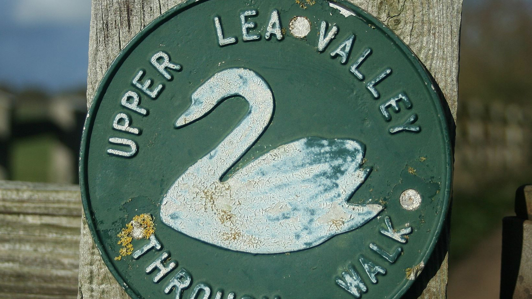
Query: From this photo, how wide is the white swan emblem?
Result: About 3.4 in
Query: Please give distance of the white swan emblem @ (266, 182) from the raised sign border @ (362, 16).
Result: About 3.0 in
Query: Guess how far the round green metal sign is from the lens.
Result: About 12.7 in
